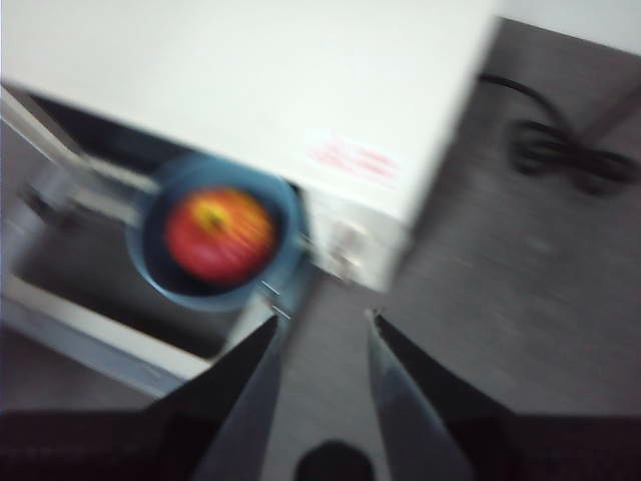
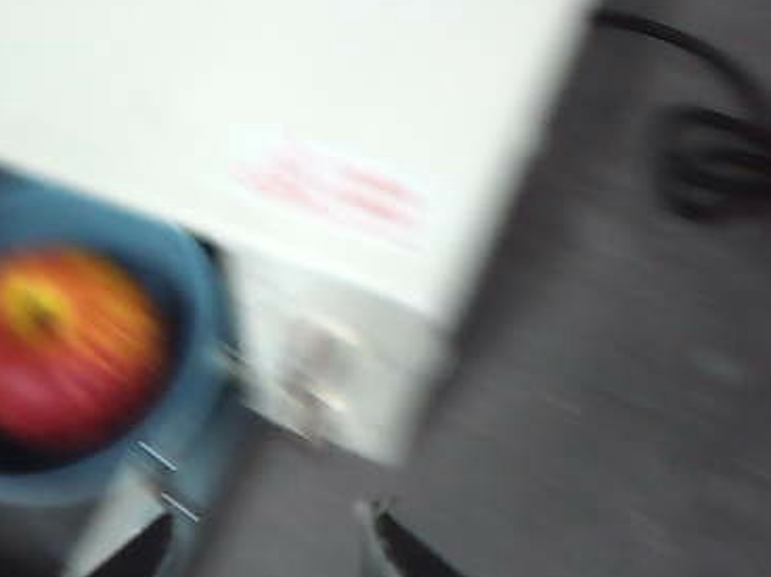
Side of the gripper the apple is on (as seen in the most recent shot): left
